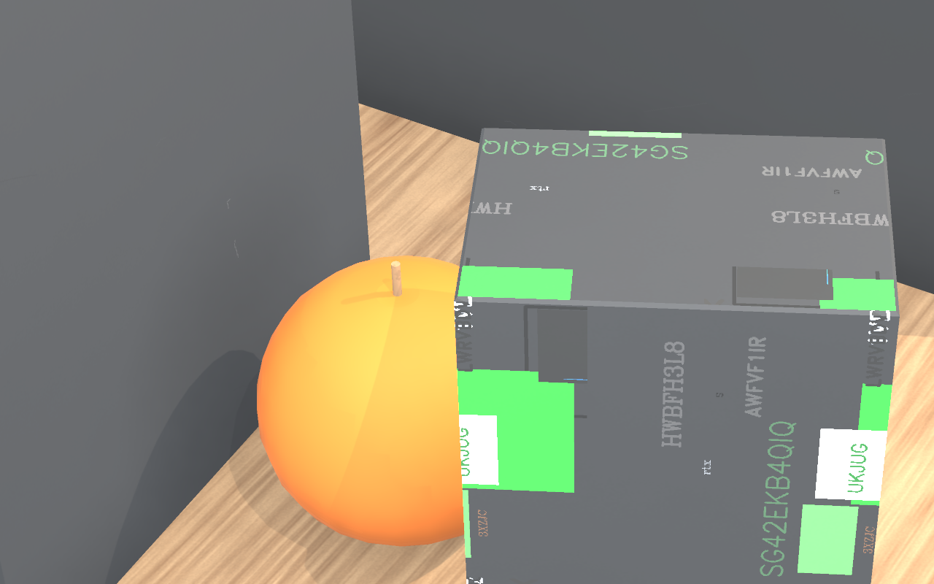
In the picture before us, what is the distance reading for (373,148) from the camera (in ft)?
2.673

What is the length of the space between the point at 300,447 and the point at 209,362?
5.6 centimetres

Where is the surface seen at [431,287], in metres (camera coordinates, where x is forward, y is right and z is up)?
(0.627, -0.010, 0.001)

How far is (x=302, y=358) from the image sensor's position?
619 millimetres

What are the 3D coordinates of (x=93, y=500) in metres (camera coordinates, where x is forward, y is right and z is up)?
(0.624, -0.102, -0.057)

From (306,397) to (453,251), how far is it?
0.161m

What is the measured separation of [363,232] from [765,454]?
0.252 metres

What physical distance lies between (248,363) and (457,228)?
12.0 cm

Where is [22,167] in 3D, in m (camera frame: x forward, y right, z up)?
(0.552, -0.107, 0.030)

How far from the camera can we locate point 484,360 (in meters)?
0.491

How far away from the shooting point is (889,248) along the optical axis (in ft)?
1.608

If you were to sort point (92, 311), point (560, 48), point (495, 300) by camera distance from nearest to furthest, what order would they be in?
point (495, 300) → point (92, 311) → point (560, 48)

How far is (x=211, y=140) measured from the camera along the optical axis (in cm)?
62.7

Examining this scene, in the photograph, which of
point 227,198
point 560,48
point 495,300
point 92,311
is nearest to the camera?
point 495,300

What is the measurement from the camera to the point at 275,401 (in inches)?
24.56

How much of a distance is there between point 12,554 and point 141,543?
0.065 metres

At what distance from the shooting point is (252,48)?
0.634 meters

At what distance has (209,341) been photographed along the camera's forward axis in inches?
25.87

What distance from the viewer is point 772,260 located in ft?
1.602

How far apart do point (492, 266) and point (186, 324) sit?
6.89 inches

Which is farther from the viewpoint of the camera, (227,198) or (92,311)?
(227,198)

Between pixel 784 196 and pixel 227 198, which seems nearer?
pixel 784 196
